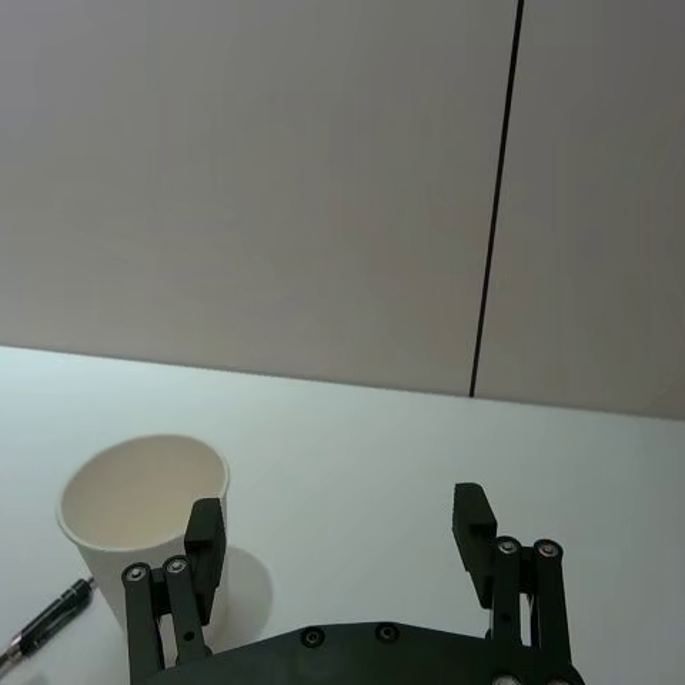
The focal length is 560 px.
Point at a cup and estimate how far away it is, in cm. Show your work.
Position in the image: (126, 503)
Edges: (87, 565), (200, 442)
Size in pixels = √((200 − 87)² + (565 − 442)²) = 167 px
Physical size ≈ 9.1 cm
Distance from the camera = focal length × physical size / size in pixels = 560 × 9.1 / 167 = 30.5 cm
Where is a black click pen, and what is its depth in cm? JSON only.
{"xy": [73, 602], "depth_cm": 36.4}
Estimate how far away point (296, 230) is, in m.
0.510
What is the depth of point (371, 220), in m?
0.488
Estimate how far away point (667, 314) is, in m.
0.469
